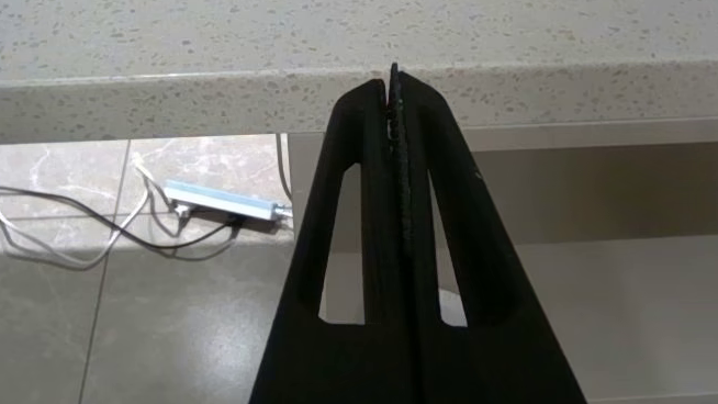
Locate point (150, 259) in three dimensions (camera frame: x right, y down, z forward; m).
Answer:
(-0.392, 0.106, 1.328)

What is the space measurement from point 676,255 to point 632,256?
4.4 cm

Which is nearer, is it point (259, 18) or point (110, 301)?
point (259, 18)

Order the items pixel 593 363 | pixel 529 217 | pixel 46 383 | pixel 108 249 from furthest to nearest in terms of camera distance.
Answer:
pixel 108 249 → pixel 46 383 → pixel 529 217 → pixel 593 363

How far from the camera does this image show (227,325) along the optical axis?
1271mm

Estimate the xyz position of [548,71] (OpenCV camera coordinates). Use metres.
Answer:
(0.085, -0.059, 0.318)

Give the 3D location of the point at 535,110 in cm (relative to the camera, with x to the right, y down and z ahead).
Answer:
(8.3, -4.4, 33.4)

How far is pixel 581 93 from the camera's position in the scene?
329 mm

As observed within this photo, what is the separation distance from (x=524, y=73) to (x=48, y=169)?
4.325 feet

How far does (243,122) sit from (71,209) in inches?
46.31

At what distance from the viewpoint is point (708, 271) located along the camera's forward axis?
69.7 centimetres

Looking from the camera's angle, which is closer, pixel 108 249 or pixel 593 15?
pixel 593 15

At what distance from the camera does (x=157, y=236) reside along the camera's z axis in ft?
4.454

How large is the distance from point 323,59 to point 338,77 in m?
0.012

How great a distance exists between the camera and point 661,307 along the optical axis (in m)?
0.675

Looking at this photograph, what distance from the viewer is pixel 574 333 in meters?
0.656

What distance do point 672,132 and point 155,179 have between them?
3.992 feet

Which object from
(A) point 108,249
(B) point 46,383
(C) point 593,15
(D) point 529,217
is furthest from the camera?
(A) point 108,249

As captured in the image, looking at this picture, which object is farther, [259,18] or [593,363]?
[593,363]

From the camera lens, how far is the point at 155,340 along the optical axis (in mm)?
1245

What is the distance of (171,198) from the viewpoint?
140.4 centimetres

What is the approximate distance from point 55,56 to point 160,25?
5.0 centimetres

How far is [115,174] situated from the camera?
4.681ft
